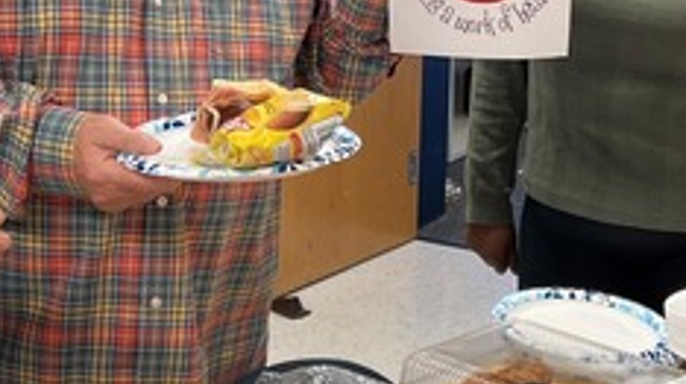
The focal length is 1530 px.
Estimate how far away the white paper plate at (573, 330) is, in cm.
189.4
